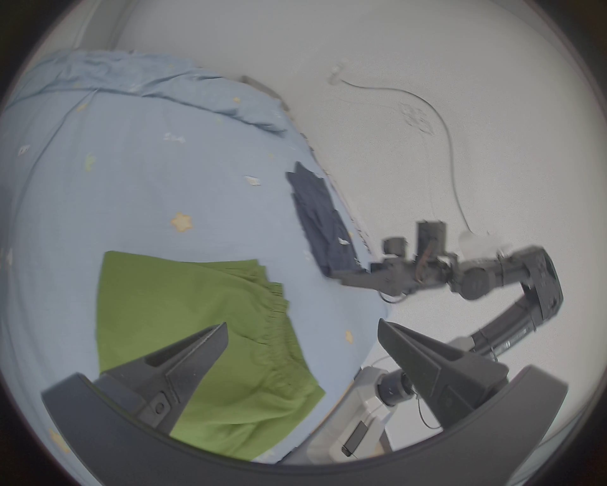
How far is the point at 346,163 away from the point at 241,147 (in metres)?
0.580

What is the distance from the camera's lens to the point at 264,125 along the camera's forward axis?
60.0 cm

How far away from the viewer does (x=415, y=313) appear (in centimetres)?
60.3

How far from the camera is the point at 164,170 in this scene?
0.243 metres

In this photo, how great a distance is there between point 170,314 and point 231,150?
43.9 cm

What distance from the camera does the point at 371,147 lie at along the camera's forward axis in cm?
71.9

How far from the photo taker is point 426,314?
0.573 meters

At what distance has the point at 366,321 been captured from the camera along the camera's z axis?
473 mm

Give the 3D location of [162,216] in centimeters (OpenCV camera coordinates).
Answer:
(-22.8, -4.4, 21.3)

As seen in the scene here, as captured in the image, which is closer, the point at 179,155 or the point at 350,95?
the point at 179,155

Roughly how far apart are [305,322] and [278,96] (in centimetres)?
178.6

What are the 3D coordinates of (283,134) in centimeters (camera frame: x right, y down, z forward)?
(-10.0, -54.3, 72.8)

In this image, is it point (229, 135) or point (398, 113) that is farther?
point (398, 113)

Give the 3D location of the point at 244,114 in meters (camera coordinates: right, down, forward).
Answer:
(-0.229, -0.504, 0.519)

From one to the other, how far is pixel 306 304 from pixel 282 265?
3.90 inches

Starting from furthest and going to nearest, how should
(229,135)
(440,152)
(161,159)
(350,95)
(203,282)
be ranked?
(350,95), (440,152), (229,135), (161,159), (203,282)

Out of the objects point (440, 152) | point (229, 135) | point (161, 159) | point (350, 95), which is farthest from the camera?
point (350, 95)

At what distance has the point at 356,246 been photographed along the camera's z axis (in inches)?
26.30

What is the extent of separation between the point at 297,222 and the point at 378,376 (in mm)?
469

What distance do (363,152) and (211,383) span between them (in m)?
0.979

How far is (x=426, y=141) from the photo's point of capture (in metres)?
0.553

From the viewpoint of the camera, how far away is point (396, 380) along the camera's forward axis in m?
0.276

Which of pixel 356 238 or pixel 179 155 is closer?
pixel 179 155
